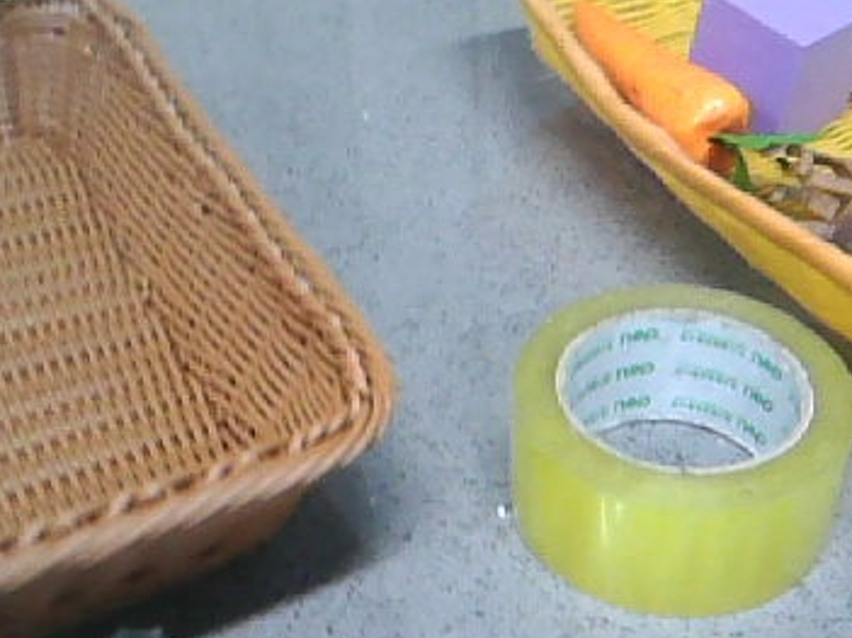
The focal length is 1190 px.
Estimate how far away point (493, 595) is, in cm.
37.1
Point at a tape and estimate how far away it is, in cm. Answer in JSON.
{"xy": [651, 534], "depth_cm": 34.5}
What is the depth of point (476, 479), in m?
0.41
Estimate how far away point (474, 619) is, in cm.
36.4
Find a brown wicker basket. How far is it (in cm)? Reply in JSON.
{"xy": [76, 369], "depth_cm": 42.3}
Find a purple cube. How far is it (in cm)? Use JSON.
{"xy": [782, 30], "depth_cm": 52.3}
